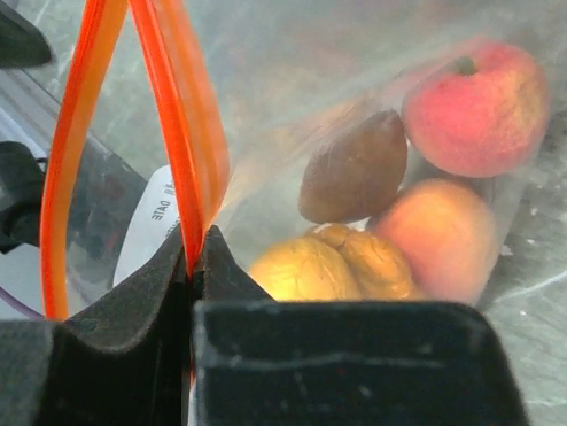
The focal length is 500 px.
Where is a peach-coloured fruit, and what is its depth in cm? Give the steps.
Position in the image: (476, 111)
Endpoints: (423, 156), (543, 76)
Size in the image = √((543 − 423)² + (156 − 76)²) = 144 px
Real size ≈ 7.2 cm
Distance = focal length × real size ÷ size in the image = 500 × 7.2 ÷ 144 = 25.0 cm
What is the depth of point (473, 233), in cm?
27.2
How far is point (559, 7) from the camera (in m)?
0.278
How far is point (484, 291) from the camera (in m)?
0.305
